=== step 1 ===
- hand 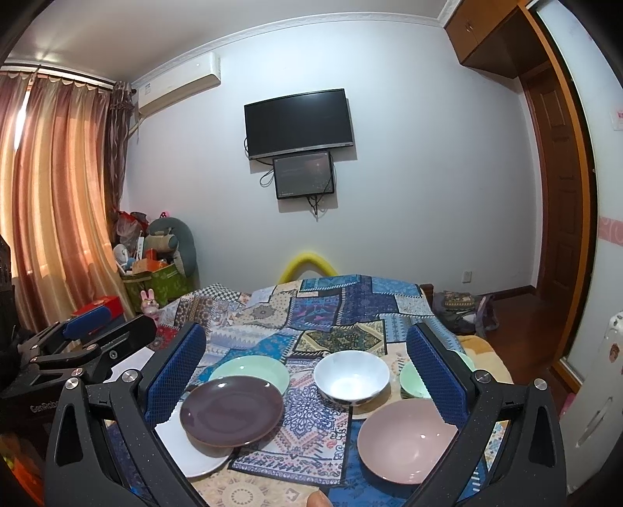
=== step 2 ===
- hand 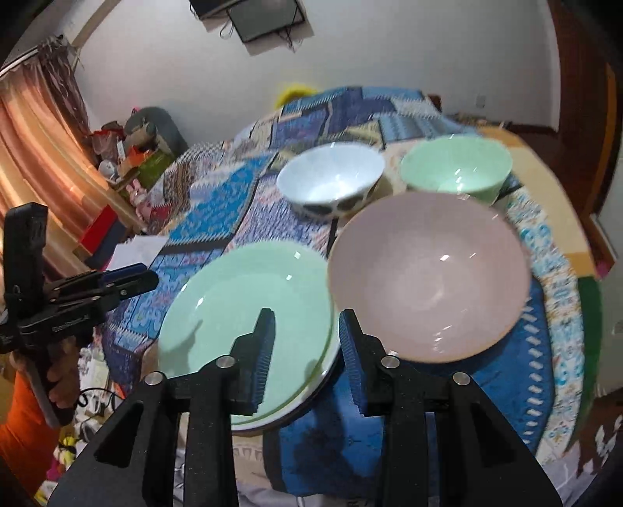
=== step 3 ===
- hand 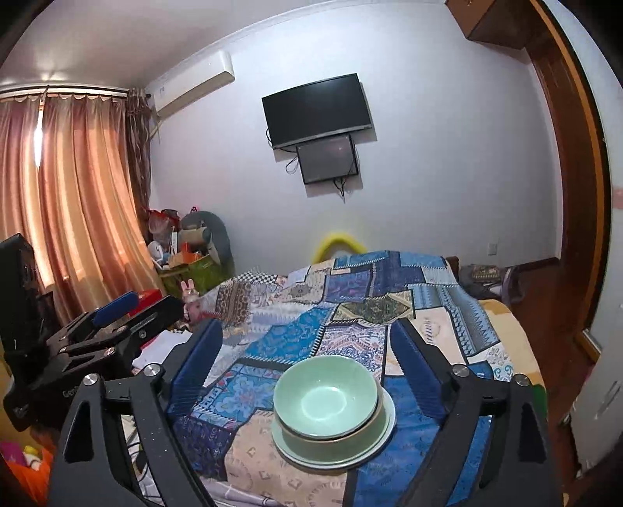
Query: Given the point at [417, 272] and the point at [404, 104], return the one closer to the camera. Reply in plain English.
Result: The point at [417, 272] is closer to the camera.
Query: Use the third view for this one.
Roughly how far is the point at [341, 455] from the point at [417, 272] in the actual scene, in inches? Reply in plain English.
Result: Best guess: 28.4 inches.
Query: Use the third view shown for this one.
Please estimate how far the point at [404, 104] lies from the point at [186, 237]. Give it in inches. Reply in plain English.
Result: Estimated: 77.9 inches.
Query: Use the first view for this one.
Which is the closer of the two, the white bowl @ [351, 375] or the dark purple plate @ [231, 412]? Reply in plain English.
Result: Pretty sure it's the dark purple plate.
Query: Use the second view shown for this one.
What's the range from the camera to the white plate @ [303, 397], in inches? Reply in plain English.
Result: It's about 5.7 inches away.
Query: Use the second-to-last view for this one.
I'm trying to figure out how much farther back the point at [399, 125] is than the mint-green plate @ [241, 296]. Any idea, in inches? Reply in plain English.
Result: Around 8.3 inches, I think.
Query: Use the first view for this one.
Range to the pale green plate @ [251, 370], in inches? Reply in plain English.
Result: Looks like 20.6 inches.
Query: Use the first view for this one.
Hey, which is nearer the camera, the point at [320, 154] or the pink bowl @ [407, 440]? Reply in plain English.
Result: The pink bowl @ [407, 440], by the look of it.
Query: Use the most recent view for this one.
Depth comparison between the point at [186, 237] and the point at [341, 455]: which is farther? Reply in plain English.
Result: The point at [186, 237] lies farther out.
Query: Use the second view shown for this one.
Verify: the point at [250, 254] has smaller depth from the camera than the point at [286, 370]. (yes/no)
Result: no
